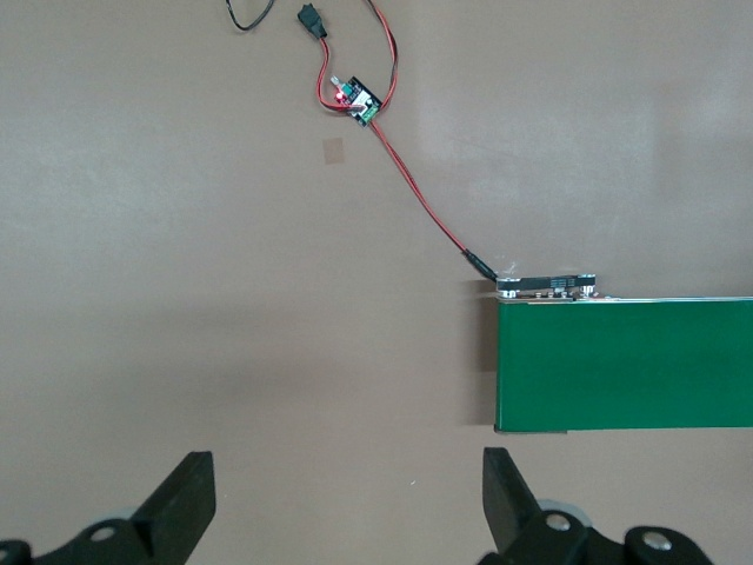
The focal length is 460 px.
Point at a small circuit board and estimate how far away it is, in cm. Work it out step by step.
Pixel: (351, 93)
Opposite edges: (334, 77), (374, 117)
Size in pixels = √((374 − 334)² + (117 − 77)²) = 57 px
Real size ≈ 6.6 cm
Depth = focal length × real size / size in pixels = 460 × 6.6 / 57 = 53.3 cm
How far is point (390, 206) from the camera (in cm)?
55.5
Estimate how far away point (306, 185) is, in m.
0.553
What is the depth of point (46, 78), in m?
0.537
